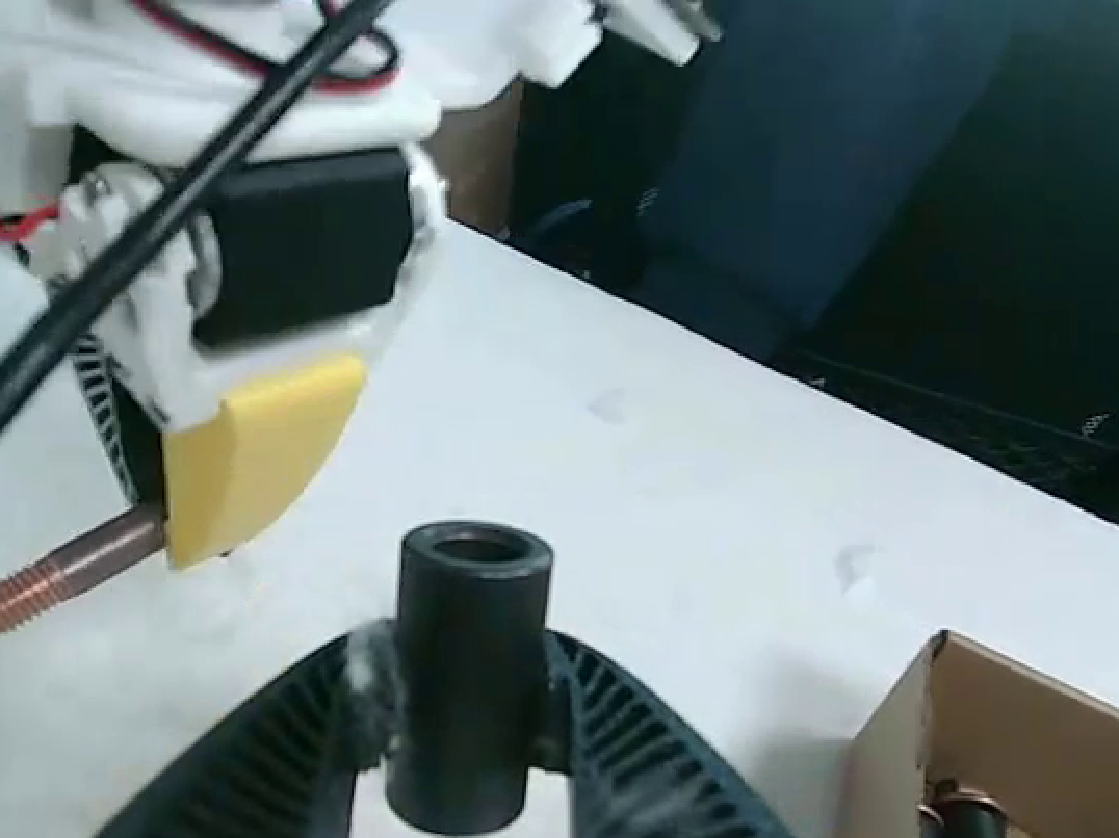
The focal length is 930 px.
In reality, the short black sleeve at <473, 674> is 2.0 cm wide.
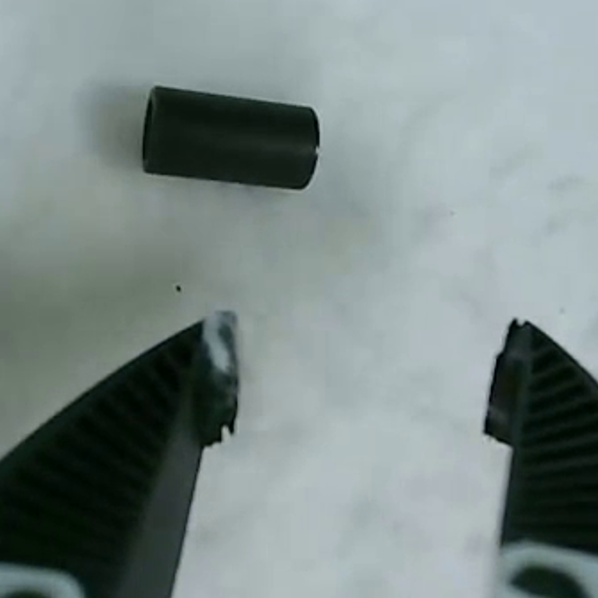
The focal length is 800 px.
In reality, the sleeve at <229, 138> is 1.8 cm wide.
